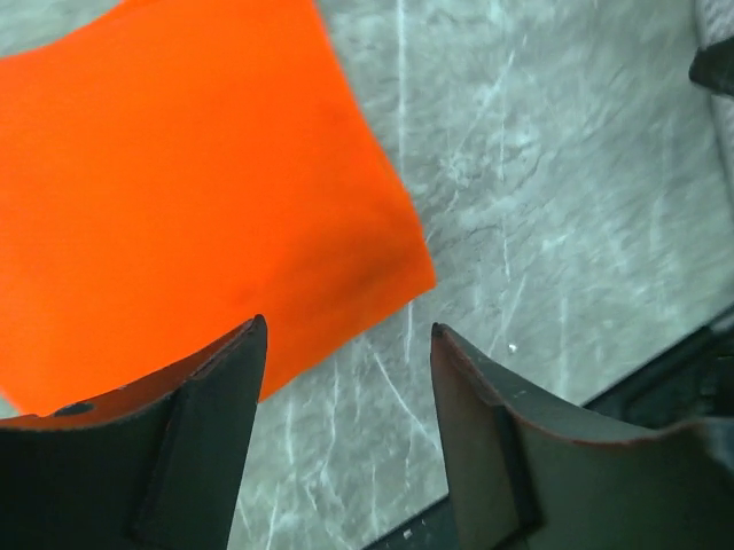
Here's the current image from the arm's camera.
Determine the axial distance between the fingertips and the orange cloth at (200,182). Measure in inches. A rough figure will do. Roughly 5 in ahead of the tips.
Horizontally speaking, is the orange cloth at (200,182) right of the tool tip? nope
